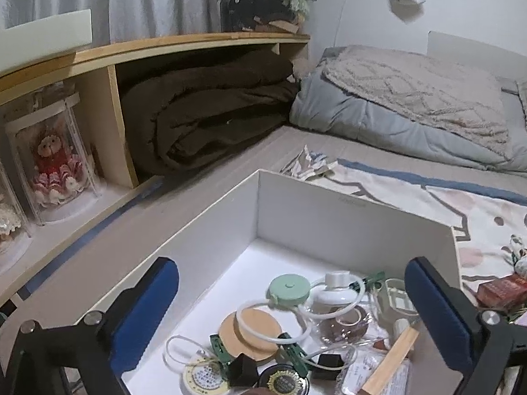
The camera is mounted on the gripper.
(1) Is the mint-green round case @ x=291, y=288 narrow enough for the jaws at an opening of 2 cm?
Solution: No
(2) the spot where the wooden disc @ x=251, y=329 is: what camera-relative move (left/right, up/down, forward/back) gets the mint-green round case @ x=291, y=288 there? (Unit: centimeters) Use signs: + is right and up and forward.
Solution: (-4.0, -1.9, -6.9)
